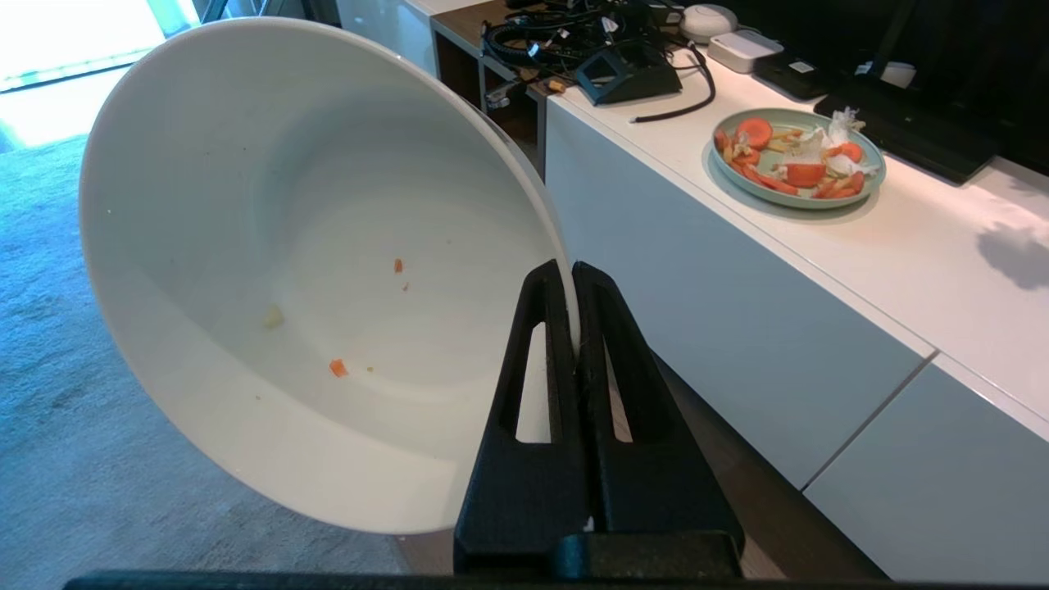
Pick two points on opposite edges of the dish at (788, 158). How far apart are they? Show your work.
Real size ≈ 19.9 cm
Edges: (715, 156), (884, 162)
Size in pixels = √((884 - 715)² + (162 - 156)²) = 169 px
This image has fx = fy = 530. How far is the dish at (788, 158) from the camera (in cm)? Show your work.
Depth = focal length × real size / size in pixels = 530 × 19.9 / 169 = 62.4 cm
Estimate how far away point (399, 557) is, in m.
0.738
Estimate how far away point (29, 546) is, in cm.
75.0
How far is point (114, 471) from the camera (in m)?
0.823
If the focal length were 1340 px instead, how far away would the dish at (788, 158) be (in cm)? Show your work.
Depth = focal length × real size / size in pixels = 1340 × 19.9 / 169 = 157.8 cm
